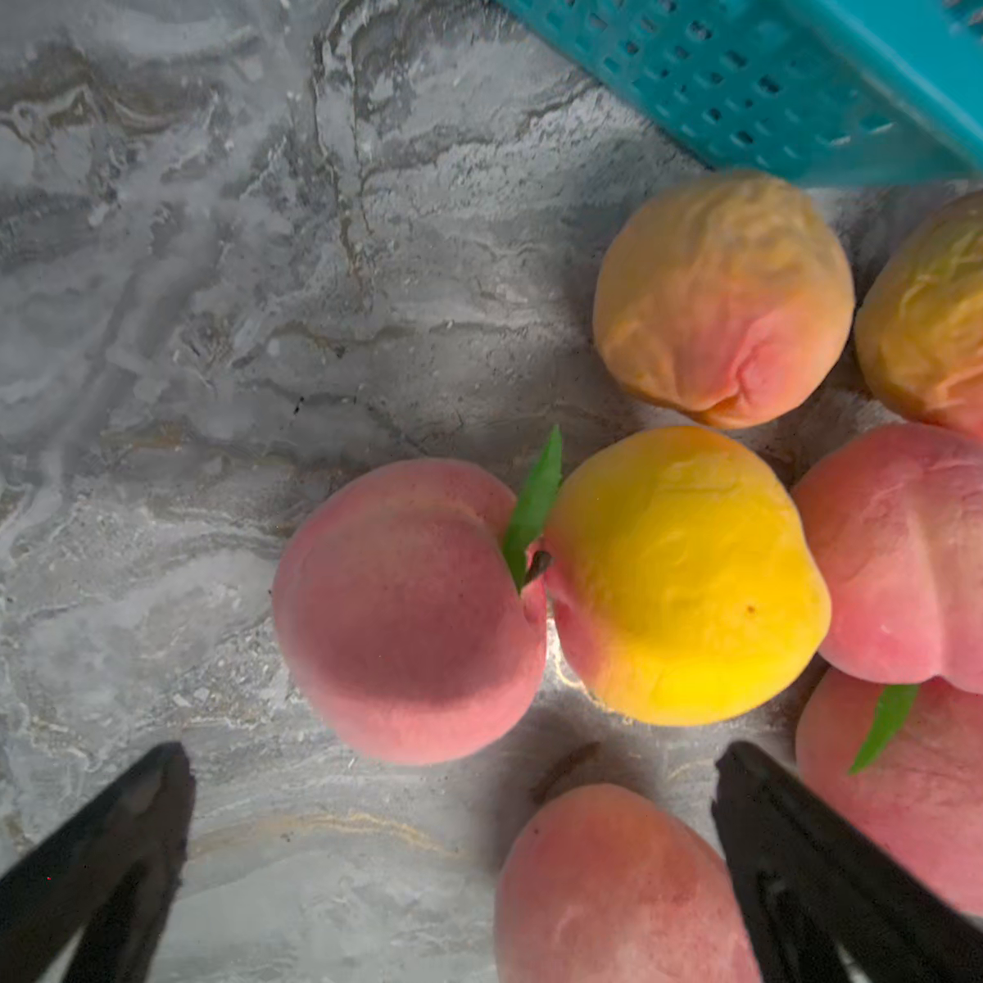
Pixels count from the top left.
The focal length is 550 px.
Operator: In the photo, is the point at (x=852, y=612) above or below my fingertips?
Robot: Above.
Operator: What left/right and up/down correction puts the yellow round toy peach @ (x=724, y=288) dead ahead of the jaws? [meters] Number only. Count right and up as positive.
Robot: [+0.066, +0.063]
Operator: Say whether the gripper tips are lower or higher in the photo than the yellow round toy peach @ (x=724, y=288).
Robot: Lower.
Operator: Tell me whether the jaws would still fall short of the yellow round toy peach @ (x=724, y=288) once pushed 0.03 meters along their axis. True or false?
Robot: True.
